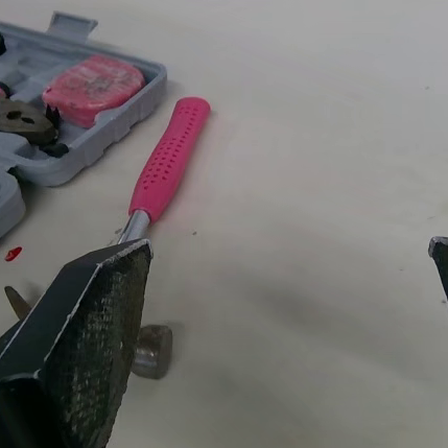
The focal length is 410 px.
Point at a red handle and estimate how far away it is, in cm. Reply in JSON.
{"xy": [162, 174], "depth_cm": 21.2}
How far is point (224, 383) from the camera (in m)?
0.151
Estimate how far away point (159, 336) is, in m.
0.152
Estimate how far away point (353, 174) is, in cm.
23.3
